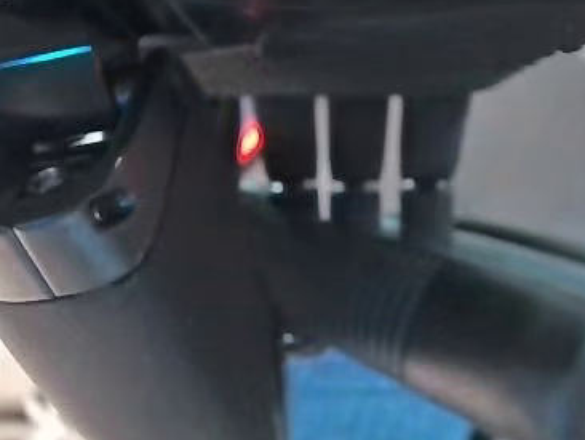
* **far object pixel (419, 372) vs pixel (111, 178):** pixel (419, 372)
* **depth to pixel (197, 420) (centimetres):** 7.3
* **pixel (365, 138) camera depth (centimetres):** 12.0
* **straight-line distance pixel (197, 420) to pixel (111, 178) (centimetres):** 4.2
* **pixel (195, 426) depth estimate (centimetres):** 7.3
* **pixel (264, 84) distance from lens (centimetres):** 7.2
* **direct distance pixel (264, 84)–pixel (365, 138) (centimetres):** 5.2
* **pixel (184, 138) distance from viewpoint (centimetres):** 6.3
